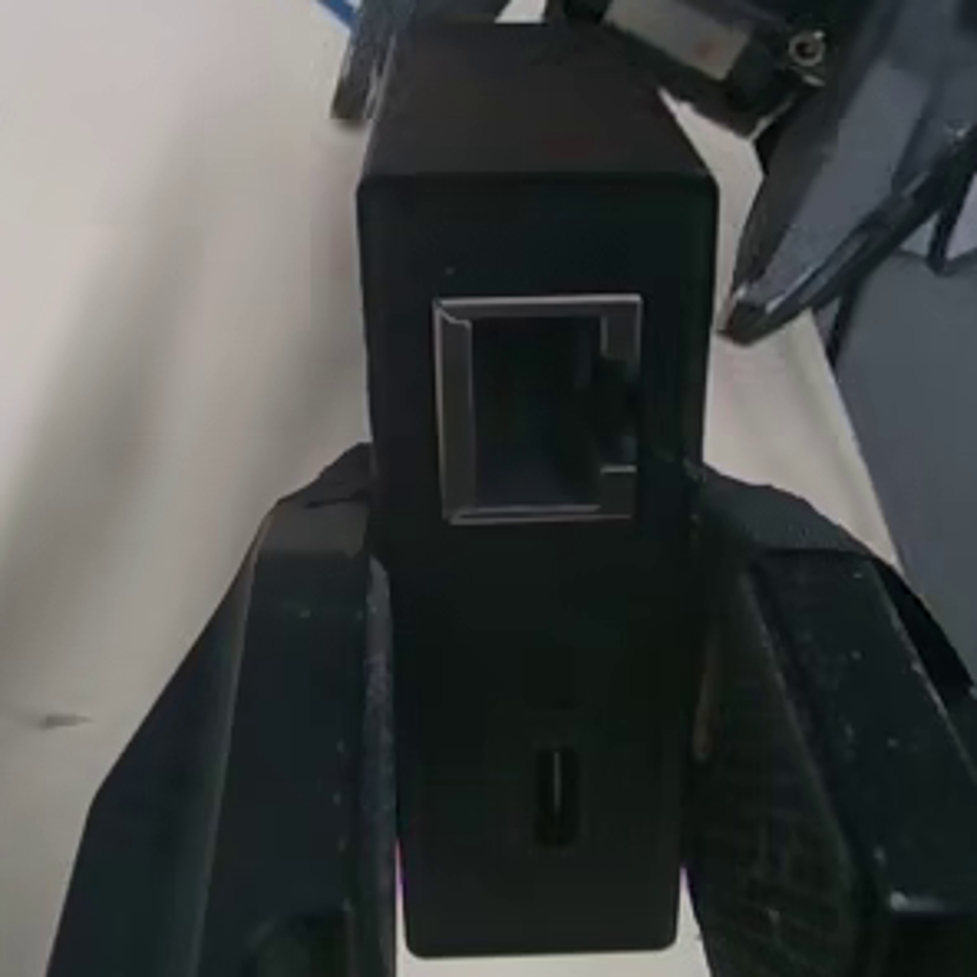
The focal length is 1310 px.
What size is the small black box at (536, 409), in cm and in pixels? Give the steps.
Real size ≈ 7.3 cm
Edge pixels: (536, 28), (536, 952)
Size in pixels = 952 - 28 = 924 px
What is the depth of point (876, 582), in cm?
7.6
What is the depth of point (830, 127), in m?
0.14
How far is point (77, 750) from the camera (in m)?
0.19
